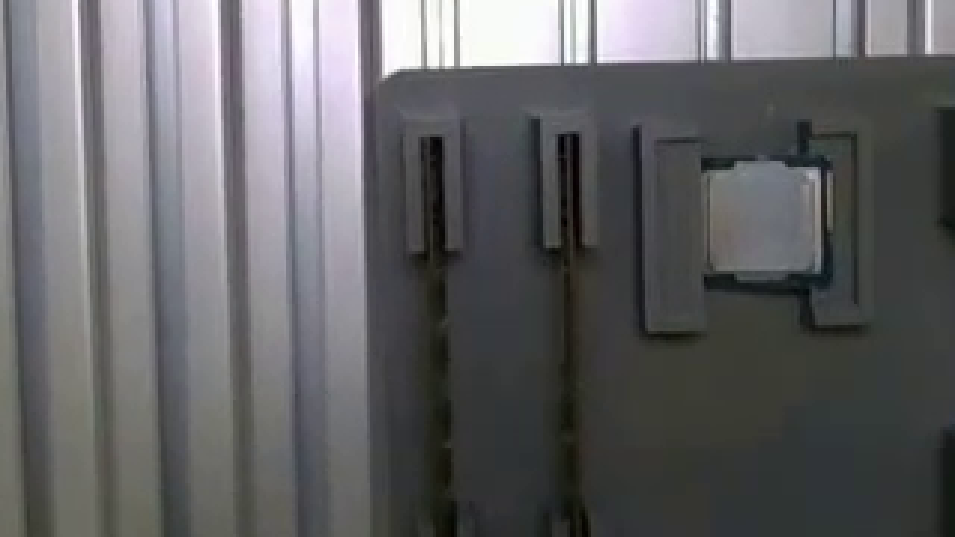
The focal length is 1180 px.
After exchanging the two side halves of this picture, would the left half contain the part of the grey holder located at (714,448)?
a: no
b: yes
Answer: b
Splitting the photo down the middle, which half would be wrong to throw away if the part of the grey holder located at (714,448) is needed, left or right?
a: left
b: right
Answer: b
